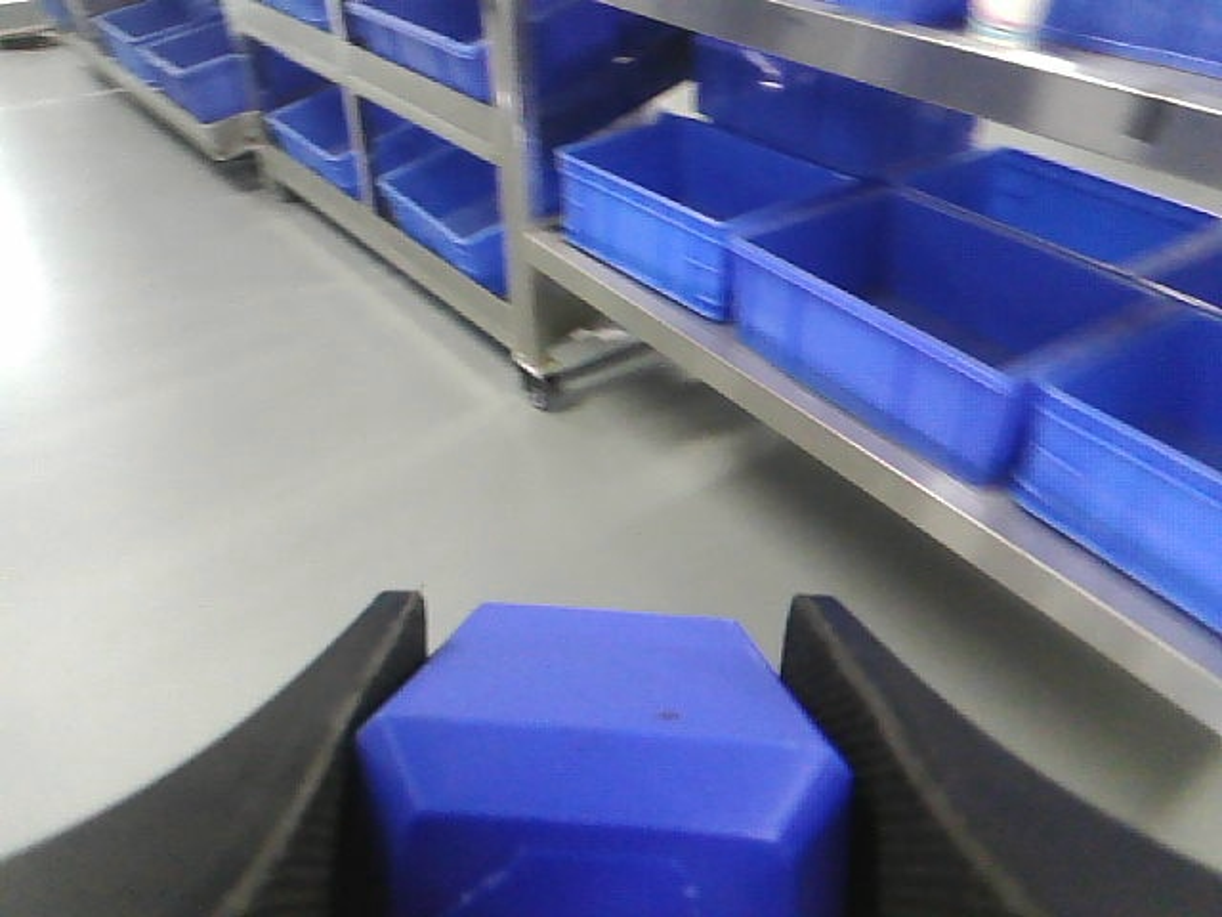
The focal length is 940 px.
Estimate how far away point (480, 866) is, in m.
0.088
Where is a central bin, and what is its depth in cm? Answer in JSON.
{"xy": [860, 319], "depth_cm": 117.4}
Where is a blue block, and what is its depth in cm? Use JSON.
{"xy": [575, 763], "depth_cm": 9.3}
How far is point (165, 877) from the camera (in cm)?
6.6
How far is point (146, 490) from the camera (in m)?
1.715
